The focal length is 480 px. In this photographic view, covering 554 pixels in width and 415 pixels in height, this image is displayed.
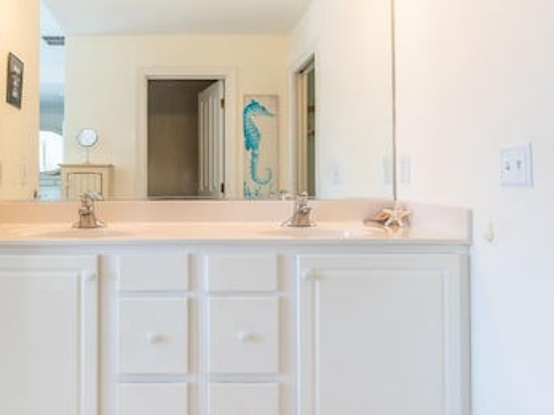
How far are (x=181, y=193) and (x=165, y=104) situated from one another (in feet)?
1.36

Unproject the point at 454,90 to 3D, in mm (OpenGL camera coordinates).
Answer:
(587, 403, -1773)

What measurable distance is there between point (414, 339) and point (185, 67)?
1.44m

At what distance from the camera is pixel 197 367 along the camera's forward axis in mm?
1551

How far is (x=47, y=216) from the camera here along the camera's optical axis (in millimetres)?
1979

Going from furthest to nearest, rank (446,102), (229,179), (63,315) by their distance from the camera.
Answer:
(229,179)
(446,102)
(63,315)

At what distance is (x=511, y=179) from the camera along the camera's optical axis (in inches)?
57.7

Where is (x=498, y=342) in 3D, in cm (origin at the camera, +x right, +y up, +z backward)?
(64, -40, -157)

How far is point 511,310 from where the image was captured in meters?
1.51

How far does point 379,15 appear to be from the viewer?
2233mm

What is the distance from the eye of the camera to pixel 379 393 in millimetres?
1638

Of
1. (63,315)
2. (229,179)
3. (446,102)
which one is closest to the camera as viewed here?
(63,315)

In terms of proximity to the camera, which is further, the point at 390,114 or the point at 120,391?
the point at 390,114

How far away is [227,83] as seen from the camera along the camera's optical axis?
7.15 ft

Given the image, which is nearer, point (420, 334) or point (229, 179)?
point (420, 334)

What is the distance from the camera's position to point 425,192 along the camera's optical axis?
1.99 metres

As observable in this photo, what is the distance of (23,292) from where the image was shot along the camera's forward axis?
1.43m

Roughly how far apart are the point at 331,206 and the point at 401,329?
0.69 meters

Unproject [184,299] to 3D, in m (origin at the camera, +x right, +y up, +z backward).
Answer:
(-0.31, -0.30, -1.54)

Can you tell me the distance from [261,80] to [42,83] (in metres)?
0.99

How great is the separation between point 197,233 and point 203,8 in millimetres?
1060

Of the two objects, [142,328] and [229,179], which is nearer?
[142,328]

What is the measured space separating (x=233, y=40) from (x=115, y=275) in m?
1.23
